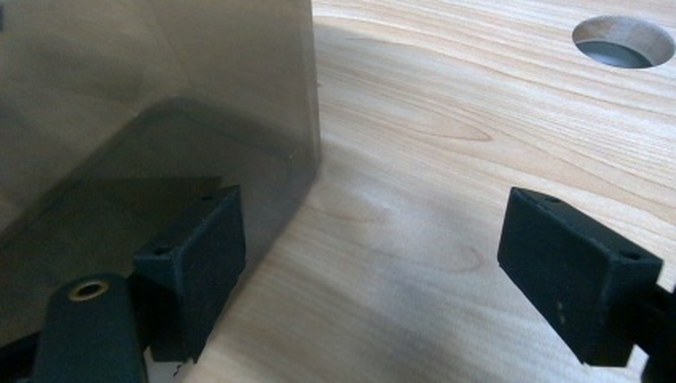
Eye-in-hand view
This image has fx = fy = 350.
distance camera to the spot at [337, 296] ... 13.5 centimeters
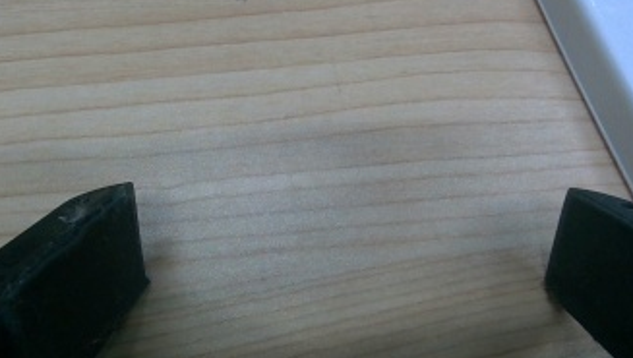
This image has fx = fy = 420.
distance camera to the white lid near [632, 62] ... 11.1 centimeters
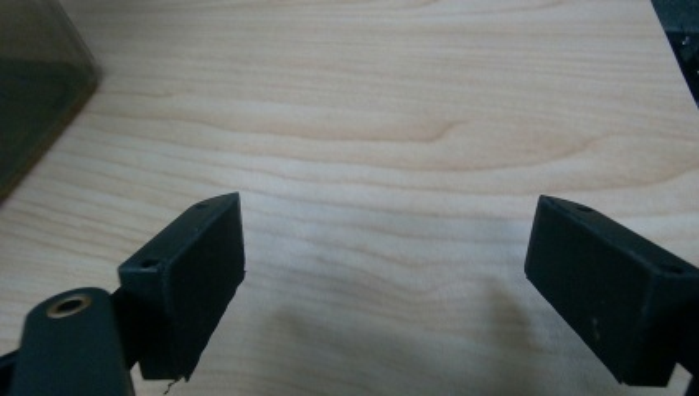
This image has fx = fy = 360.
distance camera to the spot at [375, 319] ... 10.7 centimeters
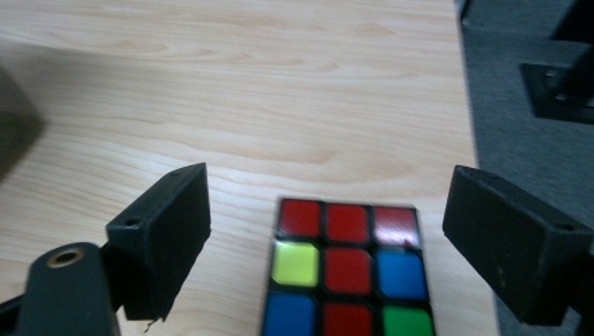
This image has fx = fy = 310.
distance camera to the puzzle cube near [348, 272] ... 10.6 centimeters
